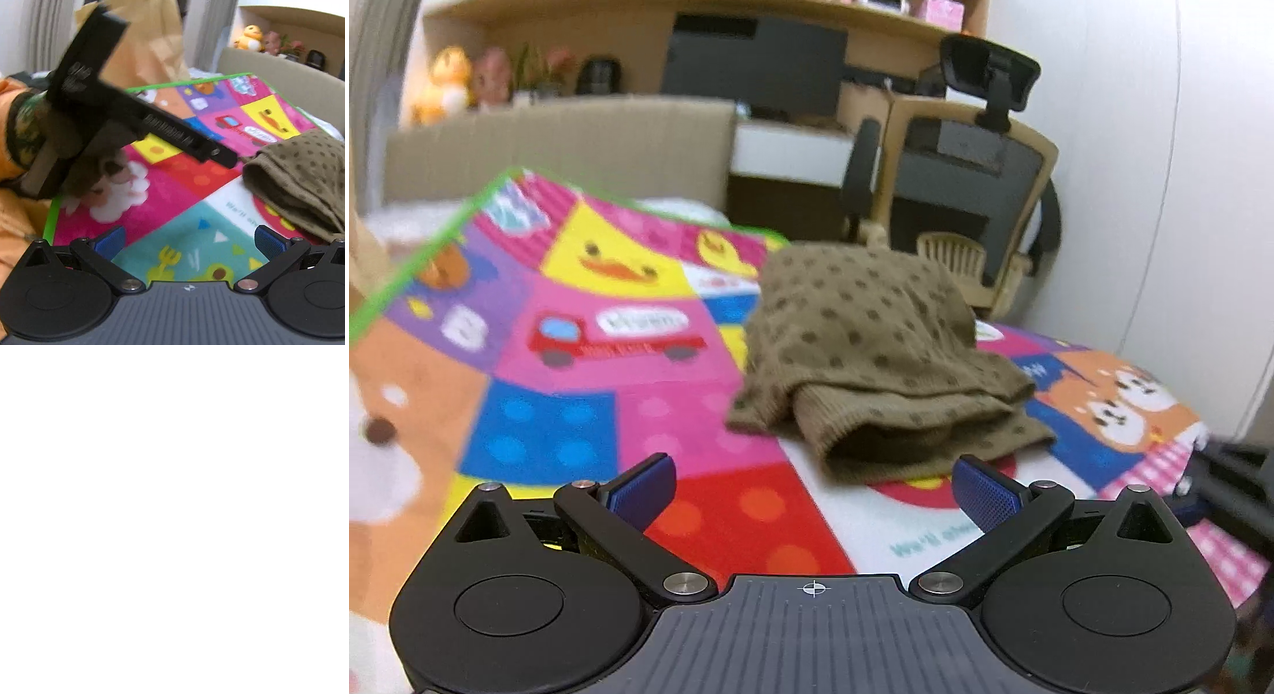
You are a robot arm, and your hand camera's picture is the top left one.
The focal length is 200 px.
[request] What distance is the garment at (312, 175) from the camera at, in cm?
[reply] It's about 23.1 centimetres away.
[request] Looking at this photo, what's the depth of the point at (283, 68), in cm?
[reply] 117.9 centimetres, roughly.
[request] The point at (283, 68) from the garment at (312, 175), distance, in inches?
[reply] Estimated: 54.9 inches.
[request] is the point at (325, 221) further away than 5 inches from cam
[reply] yes
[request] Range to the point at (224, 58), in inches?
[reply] It's about 67.2 inches away.
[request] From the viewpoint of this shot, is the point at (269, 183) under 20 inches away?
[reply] yes
